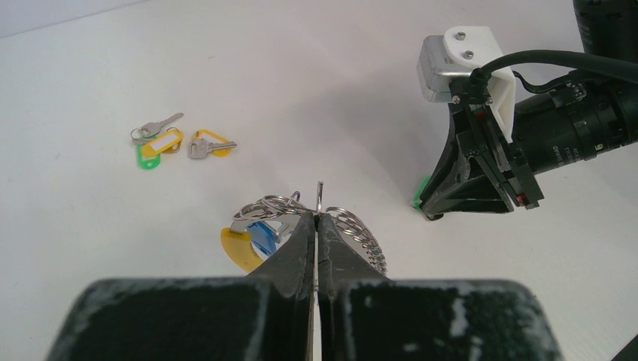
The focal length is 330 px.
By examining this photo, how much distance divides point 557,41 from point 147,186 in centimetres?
61.2

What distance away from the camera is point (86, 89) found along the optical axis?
16.04 inches

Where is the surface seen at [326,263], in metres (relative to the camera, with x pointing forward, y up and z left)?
(0.089, -0.022, -0.001)

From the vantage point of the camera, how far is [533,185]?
0.232 m

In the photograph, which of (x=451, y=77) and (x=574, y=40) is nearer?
(x=451, y=77)

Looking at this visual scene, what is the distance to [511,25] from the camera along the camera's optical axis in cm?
51.3

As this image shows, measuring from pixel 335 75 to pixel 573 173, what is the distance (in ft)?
1.018

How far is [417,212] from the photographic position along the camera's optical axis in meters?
0.338

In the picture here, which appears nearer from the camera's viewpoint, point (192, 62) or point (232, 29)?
point (192, 62)

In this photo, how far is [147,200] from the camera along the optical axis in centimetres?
33.2

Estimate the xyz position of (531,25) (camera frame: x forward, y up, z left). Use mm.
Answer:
(515, 252, -336)

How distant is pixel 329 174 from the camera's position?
35.8 cm

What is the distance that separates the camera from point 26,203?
0.325m

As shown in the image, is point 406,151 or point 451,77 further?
point 406,151

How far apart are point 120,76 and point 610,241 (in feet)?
1.973

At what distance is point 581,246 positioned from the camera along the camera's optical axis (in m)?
0.325

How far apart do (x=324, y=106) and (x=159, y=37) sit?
0.269 m

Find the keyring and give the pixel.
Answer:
[361,237]
